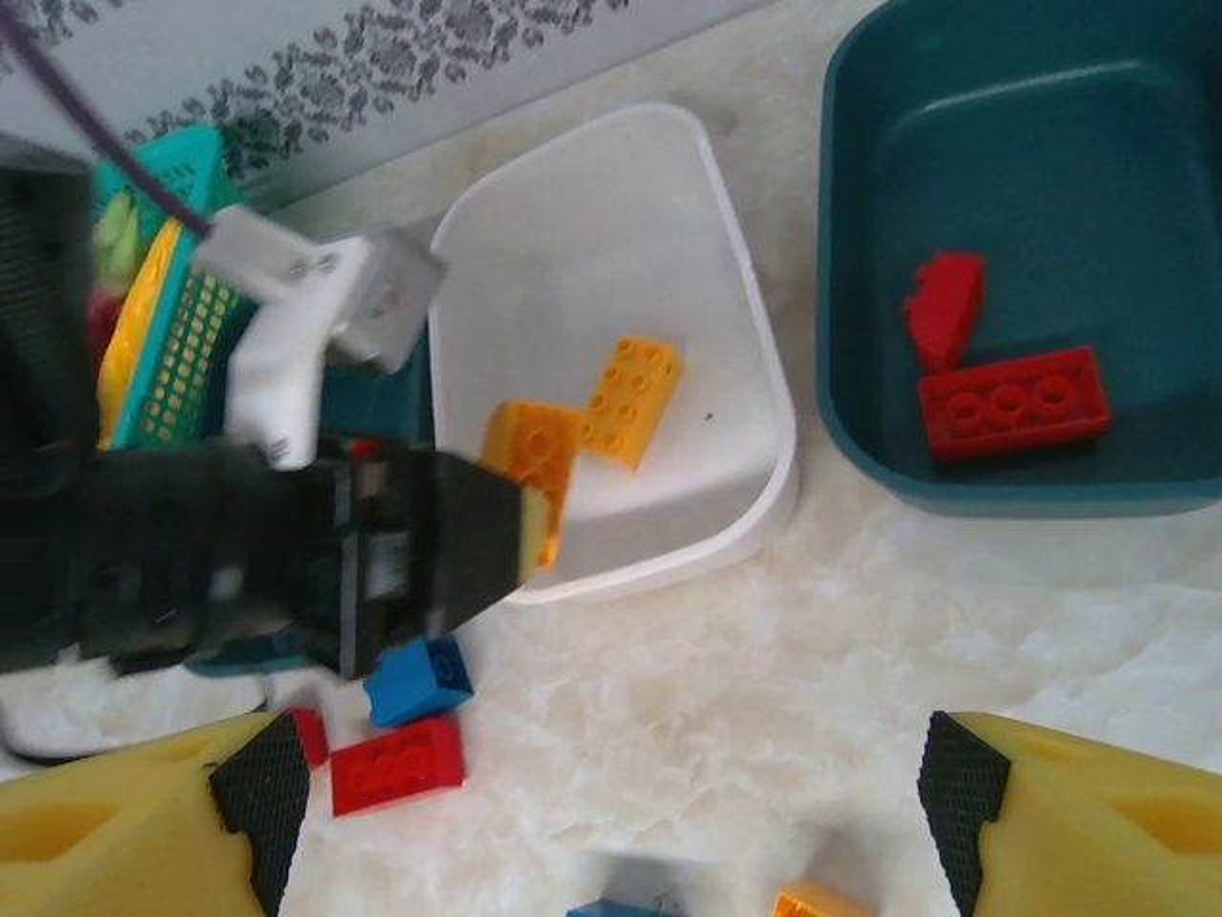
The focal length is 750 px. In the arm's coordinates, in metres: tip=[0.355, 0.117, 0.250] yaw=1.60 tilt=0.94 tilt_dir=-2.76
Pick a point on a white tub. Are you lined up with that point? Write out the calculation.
White tub: at (764, 516)
Going straight down, the gripper lands at: (877, 777)
Error right in the picture ≈ -0.020 m
Error up in the picture ≈ 0.092 m
Picture right, in the arm's axes = (cos(yaw), sin(yaw)) = (cos(1.60), sin(1.60)) = (-0.029, 1.000)
Picture up, in the arm's axes = (-sin(yaw), cos(yaw)) = (-1.000, -0.029)
Move = error right * picture right + error up * picture up = -0.020 * (-0.029, 1.000) + 0.092 * (-1.000, -0.029) = (-0.091, -0.023) m
Target = tip + move = (0.355, 0.117) + (-0.091, -0.023) = (0.264, 0.094) m
Length of the move = sqrt((-0.091)^2 + (-0.023)^2) = 0.094 m
Lined up (within 0.02 m)? 0.094 >= 0.02, so no
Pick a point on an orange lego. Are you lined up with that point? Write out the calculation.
Orange lego: at (531, 455)
Going straight down, the gripper lands at: (877, 777)
Error right in the picture ≈ -0.095 m
Error up in the picture ≈ 0.112 m
Picture right, in the arm's axes = (cos(yaw), sin(yaw)) = (cos(1.60), sin(1.60)) = (-0.029, 1.000)
Picture up, in the arm's axes = (-sin(yaw), cos(yaw)) = (-1.000, -0.029)
Move = error right * picture right + error up * picture up = -0.095 * (-0.029, 1.000) + 0.112 * (-1.000, -0.029) = (-0.109, -0.098) m
Target = tip + move = (0.355, 0.117) + (-0.109, -0.098) = (0.246, 0.019) m
Length of the move = sqrt((-0.109)^2 + (-0.098)^2) = 0.147 m
Lined up (within 0.02 m)? 0.147 >= 0.02, so no
